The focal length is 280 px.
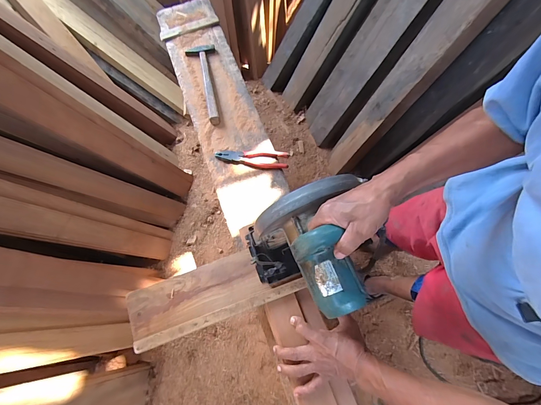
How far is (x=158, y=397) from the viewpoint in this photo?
753 mm

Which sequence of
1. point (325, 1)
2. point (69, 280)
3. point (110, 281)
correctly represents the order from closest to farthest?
1. point (69, 280)
2. point (110, 281)
3. point (325, 1)

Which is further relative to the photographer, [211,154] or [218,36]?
[218,36]

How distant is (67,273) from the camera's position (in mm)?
585

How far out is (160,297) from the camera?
22.29 inches

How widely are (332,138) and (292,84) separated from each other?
0.327 m

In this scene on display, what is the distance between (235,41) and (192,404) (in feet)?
4.513

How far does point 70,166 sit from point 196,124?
1.066ft

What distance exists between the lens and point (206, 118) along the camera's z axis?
0.763 meters

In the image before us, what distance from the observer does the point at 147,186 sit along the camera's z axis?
0.912m

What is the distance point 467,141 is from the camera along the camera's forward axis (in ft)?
1.180

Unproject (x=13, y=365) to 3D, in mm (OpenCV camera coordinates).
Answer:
(-480, 304, 516)

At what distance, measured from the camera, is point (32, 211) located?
577 millimetres

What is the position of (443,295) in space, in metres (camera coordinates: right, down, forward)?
(0.395, 0.212, 0.629)

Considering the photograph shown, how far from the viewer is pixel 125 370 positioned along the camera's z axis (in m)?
0.742

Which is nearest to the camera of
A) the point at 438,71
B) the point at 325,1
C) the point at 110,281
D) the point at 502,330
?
the point at 502,330

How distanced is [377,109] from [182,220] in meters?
0.811

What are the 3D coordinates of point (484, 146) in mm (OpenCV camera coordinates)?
(282, -74, 364)

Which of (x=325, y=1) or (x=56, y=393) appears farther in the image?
(x=325, y=1)

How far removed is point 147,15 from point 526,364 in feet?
4.933

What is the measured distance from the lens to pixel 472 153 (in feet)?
1.211

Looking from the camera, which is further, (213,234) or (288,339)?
(213,234)

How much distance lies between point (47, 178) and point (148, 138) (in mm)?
441
